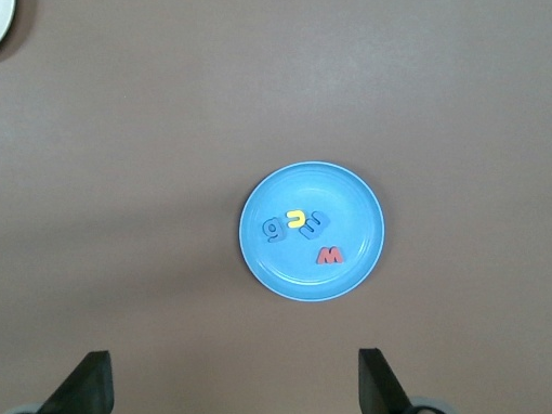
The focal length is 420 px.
Find the true width of the blue plate at pixel <311, 220>. (in centimeters)

~19.7 cm.

depth of the blue plate at pixel <311, 220>
(in centimeters)

~58.5 cm.

Depth to the red letter at pixel <328, 255>, please. (in centimeters)

~59.4 cm.

